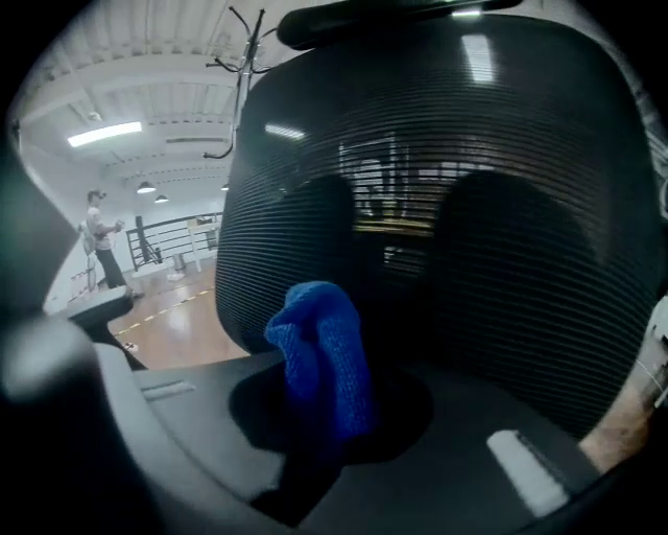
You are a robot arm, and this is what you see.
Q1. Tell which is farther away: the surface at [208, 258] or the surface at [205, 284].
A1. the surface at [208, 258]

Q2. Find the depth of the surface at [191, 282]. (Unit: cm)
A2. 194cm

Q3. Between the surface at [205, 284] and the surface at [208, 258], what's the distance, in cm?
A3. 190cm

